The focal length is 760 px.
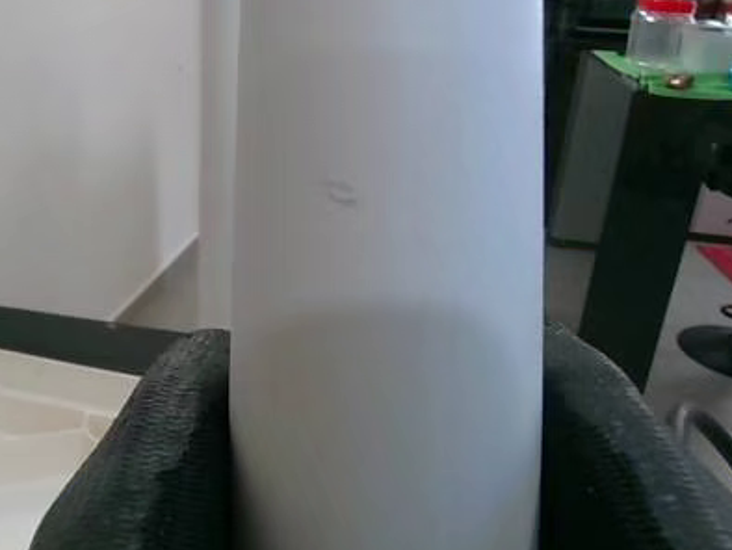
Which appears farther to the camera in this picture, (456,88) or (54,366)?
(54,366)

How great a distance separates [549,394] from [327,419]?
21 mm

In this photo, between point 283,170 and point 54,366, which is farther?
point 54,366

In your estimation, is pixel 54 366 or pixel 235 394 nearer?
pixel 235 394

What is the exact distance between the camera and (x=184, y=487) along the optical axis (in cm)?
6.2

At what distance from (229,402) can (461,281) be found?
25mm

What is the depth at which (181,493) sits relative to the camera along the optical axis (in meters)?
0.061

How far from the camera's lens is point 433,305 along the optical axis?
6.4cm

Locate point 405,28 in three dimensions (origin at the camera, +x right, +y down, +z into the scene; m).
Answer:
(0.003, -0.021, 0.064)

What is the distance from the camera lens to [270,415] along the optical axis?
6.7cm

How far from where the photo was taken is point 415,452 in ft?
0.212

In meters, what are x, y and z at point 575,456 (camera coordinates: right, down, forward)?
(0.018, 0.015, 0.066)

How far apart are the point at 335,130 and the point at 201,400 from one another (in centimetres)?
2.8

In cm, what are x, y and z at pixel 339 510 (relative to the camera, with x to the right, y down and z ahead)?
(-0.2, 2.0, 6.5)

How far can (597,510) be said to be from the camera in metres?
0.063

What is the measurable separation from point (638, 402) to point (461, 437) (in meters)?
0.017

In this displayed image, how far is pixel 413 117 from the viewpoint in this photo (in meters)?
0.064

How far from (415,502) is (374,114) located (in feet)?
0.108

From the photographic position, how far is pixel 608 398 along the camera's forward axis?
0.068 m

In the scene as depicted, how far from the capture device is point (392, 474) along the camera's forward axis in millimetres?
65
